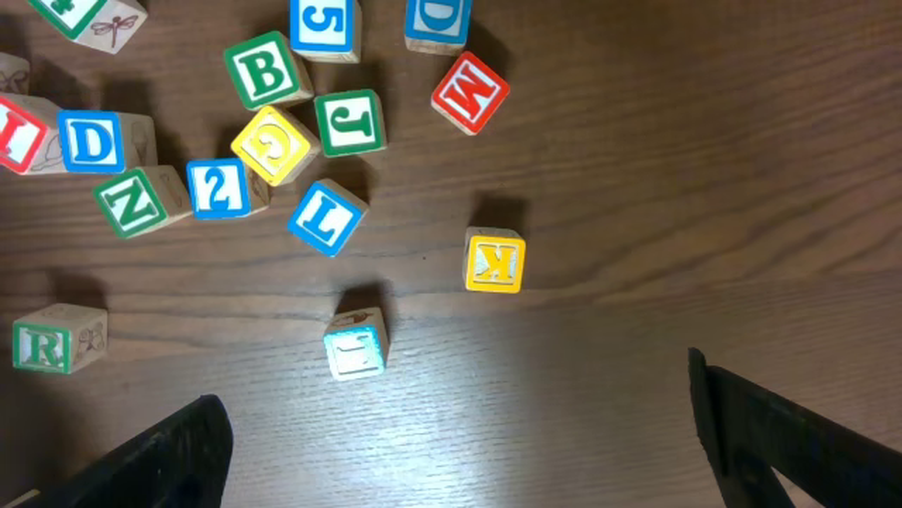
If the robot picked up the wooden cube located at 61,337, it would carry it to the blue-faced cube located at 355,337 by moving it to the right in the frame.
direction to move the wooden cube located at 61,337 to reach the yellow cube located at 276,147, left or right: right
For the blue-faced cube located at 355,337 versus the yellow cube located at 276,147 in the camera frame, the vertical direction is down.
